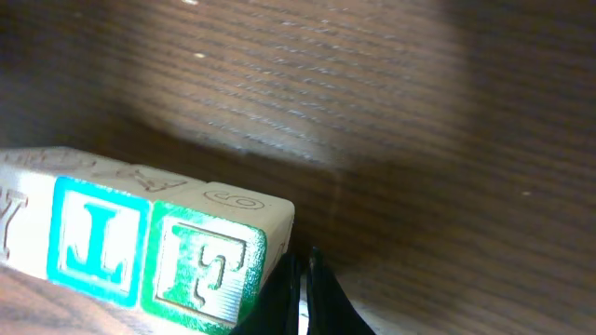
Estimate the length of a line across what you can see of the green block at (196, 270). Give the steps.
Real size ~ 2.9 cm
Edges: (146, 257), (258, 287)
Size in the image = sqrt((258 - 146)**2 + (287 - 257)**2) = 116 px
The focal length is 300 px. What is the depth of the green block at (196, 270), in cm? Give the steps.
Distance = focal length * real size / size in the image = 300 * 2.9 / 116 = 7.5 cm
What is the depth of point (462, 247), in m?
0.087
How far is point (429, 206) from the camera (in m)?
0.088
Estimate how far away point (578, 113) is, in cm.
7.9
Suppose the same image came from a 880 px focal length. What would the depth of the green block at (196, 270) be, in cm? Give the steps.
Distance = focal length * real size / size in the image = 880 * 2.9 / 116 = 22.0 cm
